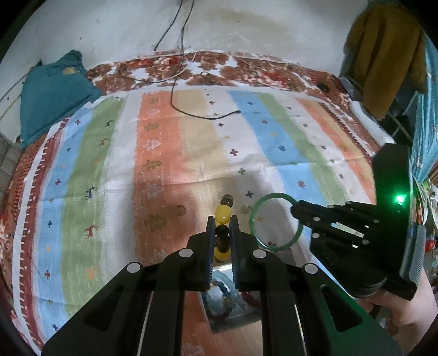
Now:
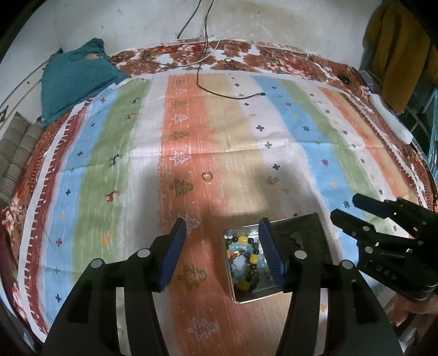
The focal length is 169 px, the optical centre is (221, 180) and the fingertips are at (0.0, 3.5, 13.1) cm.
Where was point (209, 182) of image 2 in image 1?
[183, 216]
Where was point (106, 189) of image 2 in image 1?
[85, 223]
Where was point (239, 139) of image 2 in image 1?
[213, 166]
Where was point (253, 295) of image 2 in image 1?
[231, 323]
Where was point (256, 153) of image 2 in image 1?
[230, 181]
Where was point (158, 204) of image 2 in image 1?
[135, 241]
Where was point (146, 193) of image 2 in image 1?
[122, 229]
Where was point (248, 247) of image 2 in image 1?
[221, 278]
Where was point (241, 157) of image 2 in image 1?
[214, 187]
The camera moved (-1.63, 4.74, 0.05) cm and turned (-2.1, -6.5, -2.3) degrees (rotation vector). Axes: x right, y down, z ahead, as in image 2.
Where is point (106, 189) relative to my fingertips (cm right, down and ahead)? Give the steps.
Match in image 1: (85, 223)
Lens distortion: too large to triangulate
Estimated depth: about 26.7 cm
Right of the camera: about -22.1 cm
Down from the camera: about 1.7 cm
From the fingertips = (right, down, depth) - fingertips = (-22.1, 1.7, 26.7) - (0.0, 3.5, 13.1) = (-22.1, -1.8, 13.6) cm
Between the fingers? no
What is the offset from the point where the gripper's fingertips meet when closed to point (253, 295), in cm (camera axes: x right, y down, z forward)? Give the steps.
Match in image 1: (231, 323)
Lens distortion: too large to triangulate
Estimated depth: about 16.8 cm
Right of the camera: about 3.9 cm
Down from the camera: about 14.0 cm
From the fingertips = (right, down, depth) - fingertips = (3.9, 14.0, 16.8) - (0.0, 3.5, 13.1) = (3.9, 10.5, 3.7) cm
Between the fingers? no
